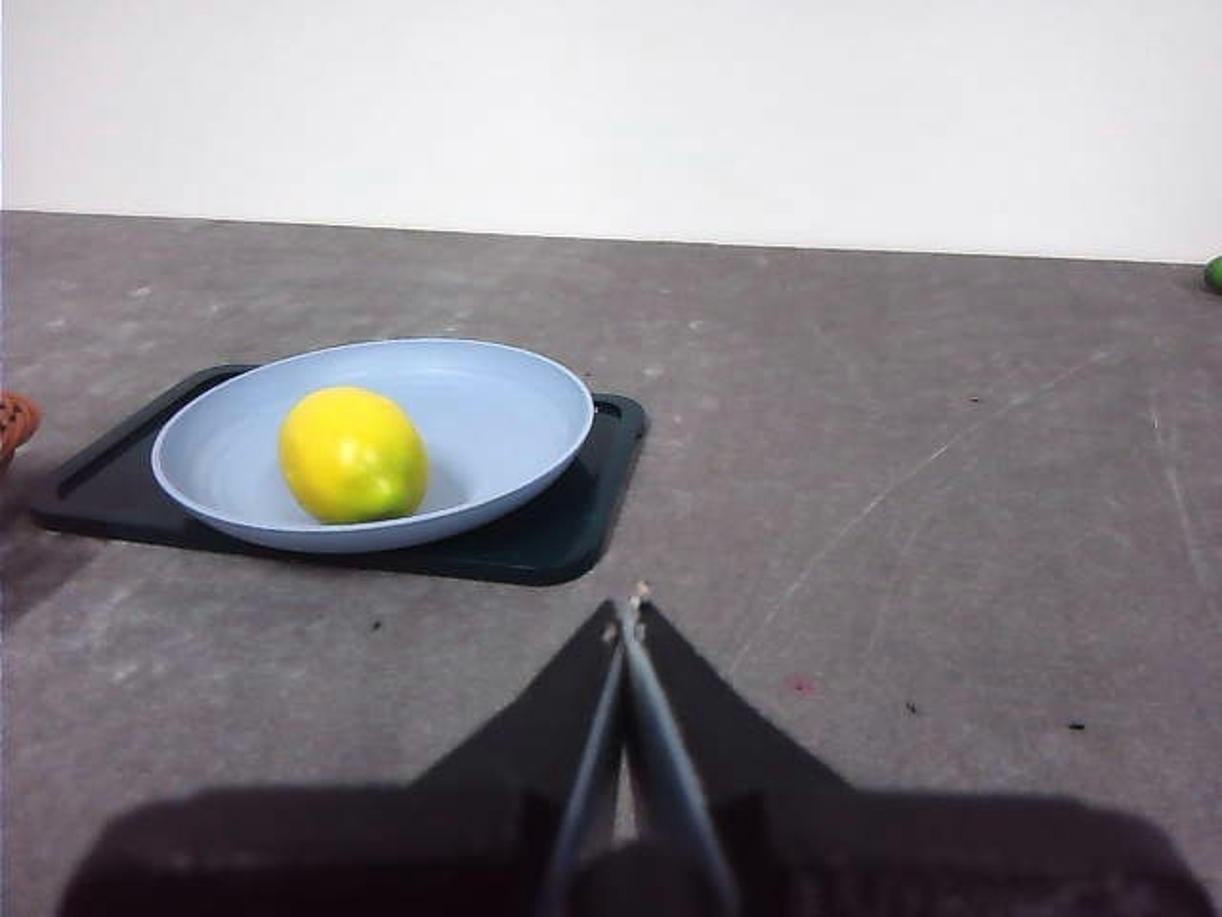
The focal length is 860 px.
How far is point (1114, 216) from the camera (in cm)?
70.9
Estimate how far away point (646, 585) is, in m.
0.350
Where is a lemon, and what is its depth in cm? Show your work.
Position in the image: (354, 459)
Edge pixels: (279, 454), (426, 454)
Span in pixels = 426 - 279 = 147 px
True span ≈ 5.9 cm
Distance = focal length * true span / span in pixels = 860 * 5.9 / 147 = 34.5 cm
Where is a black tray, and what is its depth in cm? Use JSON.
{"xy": [104, 495], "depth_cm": 40.3}
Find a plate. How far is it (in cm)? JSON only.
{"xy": [503, 419], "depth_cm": 45.1}
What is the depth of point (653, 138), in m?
0.739
